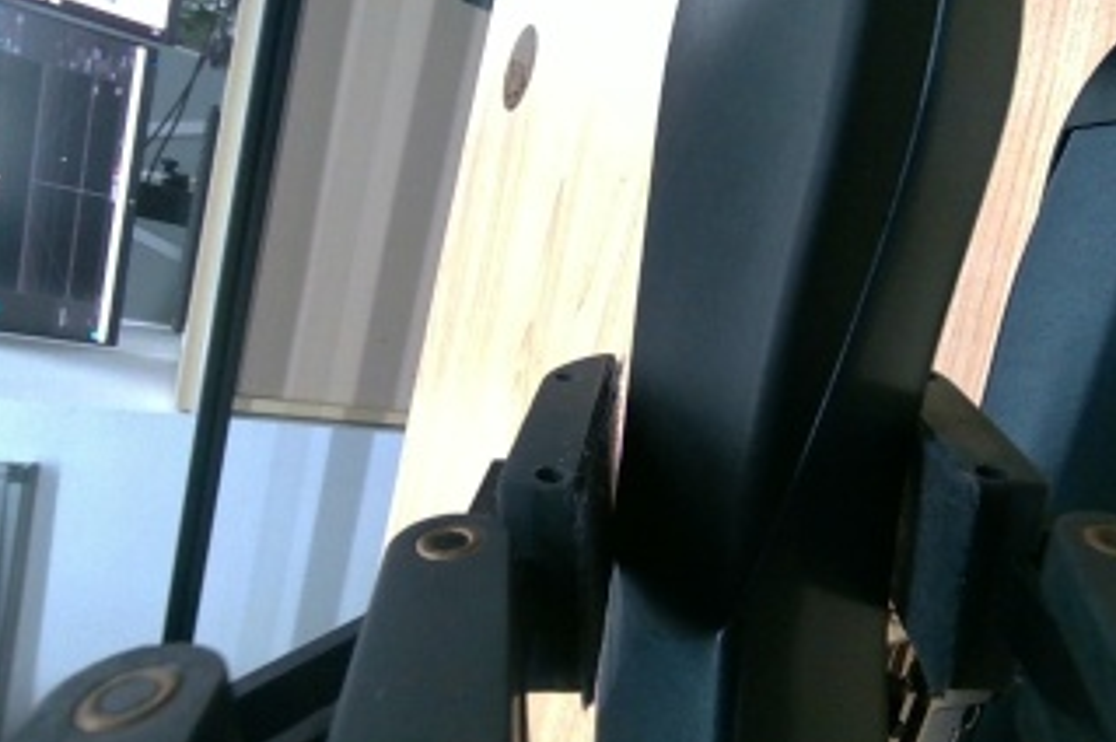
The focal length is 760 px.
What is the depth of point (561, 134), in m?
0.38
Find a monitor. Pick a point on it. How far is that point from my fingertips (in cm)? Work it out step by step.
Where the fingertips would meet: at (727, 424), depth ~ 11.4 cm
Monitor: at (29, 78), depth ~ 146.9 cm
Ahead = object depth - fingertip depth = 146.9 - 11.4 = 135.5 cm
Right of the fingertips ~ -124.5 cm
Down from the fingertips ~ -58.3 cm
Distance = sqrt(ahead**2 + right**2 + down**2) = sqrt(135.5**2 + (-124.5)**2 + (-58.3)**2) = 193.0 cm
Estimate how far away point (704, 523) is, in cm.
6.9
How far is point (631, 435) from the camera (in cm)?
7.8
